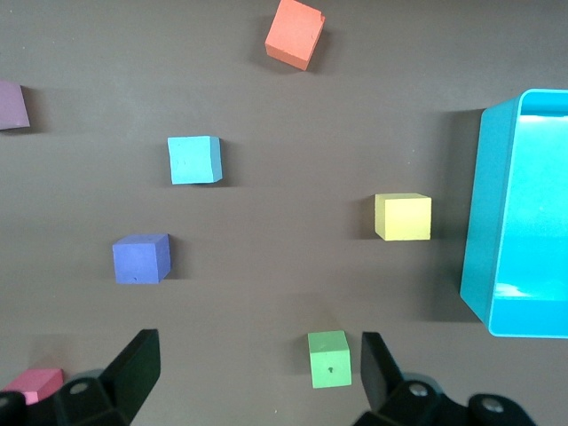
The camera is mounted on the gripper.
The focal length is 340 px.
Query: Please tell me the depth of the point at <59, 100> as seen from the camera.
Result: 19.9 inches.
Query: what's the real distance the point at <336, 178> to the point at <248, 54>
Result: 8.7 inches.
Query: Please tell me the depth of the point at <497, 259> as seen from the camera.
Result: 17.3 inches.
Query: Give the depth of the point at <336, 178> relative to the camera.
Result: 20.6 inches.
Query: Next, the distance between the point at <56, 161> and the point at <239, 62>.
Result: 12.5 inches.
Query: Based on this photo, what's the distance between the point at <165, 292> and the point at <59, 100>?
Result: 13.1 inches.
Query: Distance of the point at <56, 161> from the lens?
Result: 20.6 inches.
Query: Give me the depth of the point at <239, 62>.
Result: 19.4 inches.
